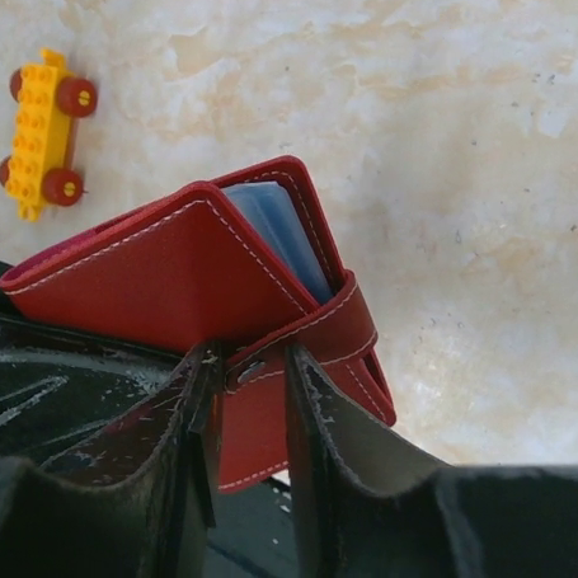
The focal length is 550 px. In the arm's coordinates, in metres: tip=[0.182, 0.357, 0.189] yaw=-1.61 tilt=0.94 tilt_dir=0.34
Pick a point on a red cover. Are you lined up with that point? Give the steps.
Red cover: at (170, 280)
Going straight down, the gripper lands at: (252, 352)
Offset right in the picture ≈ -0.010 m
Offset up in the picture ≈ 0.020 m
Picture right, in the arm's axes = (cos(yaw), sin(yaw)) = (cos(-1.61), sin(-1.61)) = (-0.039, -0.999)
Picture up, in the arm's axes = (-sin(yaw), cos(yaw)) = (0.999, -0.039)
Move = offset right × picture right + offset up × picture up = -0.010 × (-0.039, -0.999) + 0.020 × (0.999, -0.039) = (0.020, 0.009) m
Goal = tip + move = (0.182, 0.357) + (0.020, 0.009) = (0.202, 0.366) m
Length of the move = √(0.020² + 0.009²) = 0.022 m
Lined up (within 0.02 m)? 0.022 ≥ 0.02, so no
